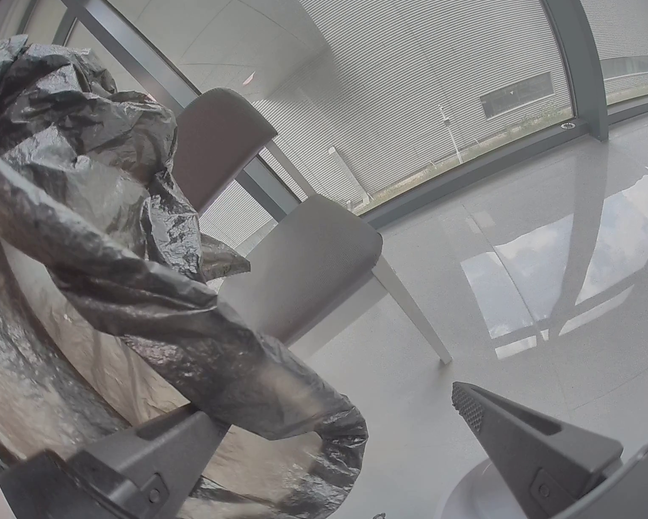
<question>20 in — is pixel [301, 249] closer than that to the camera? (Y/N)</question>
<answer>Y</answer>
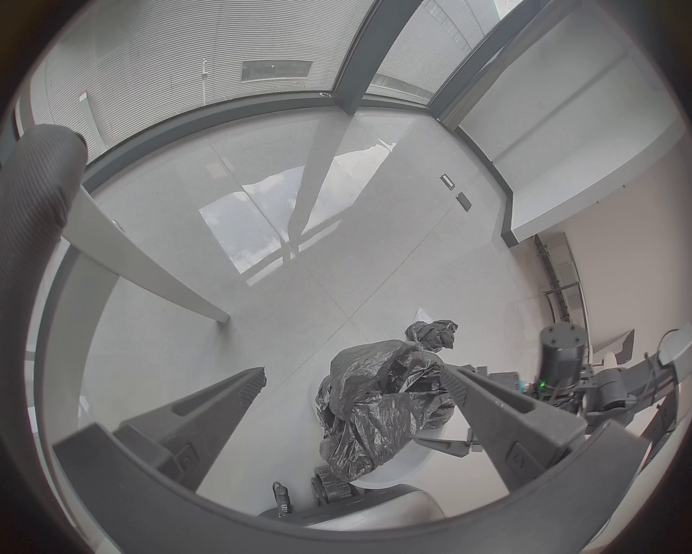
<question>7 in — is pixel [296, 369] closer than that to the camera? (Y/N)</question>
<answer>N</answer>
